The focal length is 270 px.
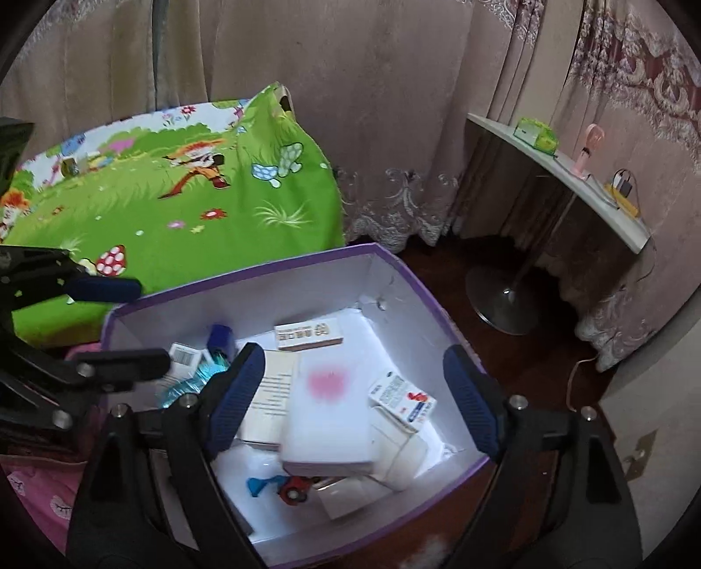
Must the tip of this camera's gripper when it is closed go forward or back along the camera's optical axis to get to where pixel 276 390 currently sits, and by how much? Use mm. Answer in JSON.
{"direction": "forward", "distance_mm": 98}

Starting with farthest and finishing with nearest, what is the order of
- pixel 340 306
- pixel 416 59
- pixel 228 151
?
pixel 416 59
pixel 228 151
pixel 340 306

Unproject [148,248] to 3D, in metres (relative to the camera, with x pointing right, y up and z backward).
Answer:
(-0.241, 0.028, -0.248)

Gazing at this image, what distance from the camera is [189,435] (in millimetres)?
55

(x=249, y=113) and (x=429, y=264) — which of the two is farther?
(x=429, y=264)

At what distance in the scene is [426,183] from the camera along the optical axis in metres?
0.91

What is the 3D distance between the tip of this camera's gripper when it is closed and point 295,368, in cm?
14.4

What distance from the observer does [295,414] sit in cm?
20.6

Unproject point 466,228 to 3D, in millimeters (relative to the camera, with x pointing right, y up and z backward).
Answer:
(563, 222, -1256)

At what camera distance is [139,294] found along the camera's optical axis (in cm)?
14.1

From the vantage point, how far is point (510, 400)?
0.07 meters

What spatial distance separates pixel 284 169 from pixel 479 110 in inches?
30.31

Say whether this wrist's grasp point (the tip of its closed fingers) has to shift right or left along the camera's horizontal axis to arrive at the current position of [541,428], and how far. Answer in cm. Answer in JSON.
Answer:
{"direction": "right", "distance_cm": 5.5}

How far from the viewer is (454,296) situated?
108.1 centimetres

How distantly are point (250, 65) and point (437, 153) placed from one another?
25.80 inches

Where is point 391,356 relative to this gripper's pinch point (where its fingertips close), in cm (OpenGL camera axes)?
(4.6, -6.8, -19.2)

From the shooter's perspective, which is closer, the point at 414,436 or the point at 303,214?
the point at 414,436

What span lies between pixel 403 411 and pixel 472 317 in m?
0.89

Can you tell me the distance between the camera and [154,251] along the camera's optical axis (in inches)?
9.69

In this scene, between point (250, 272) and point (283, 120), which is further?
point (283, 120)

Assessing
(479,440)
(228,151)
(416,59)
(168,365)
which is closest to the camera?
(479,440)

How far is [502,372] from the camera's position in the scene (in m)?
0.86

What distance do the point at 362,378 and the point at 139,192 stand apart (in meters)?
0.44

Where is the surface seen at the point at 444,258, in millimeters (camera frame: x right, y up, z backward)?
(433, 70, -1239)

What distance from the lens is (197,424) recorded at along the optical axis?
0.06 meters

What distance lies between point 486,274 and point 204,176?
122.2 cm

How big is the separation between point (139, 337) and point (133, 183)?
31.1 cm
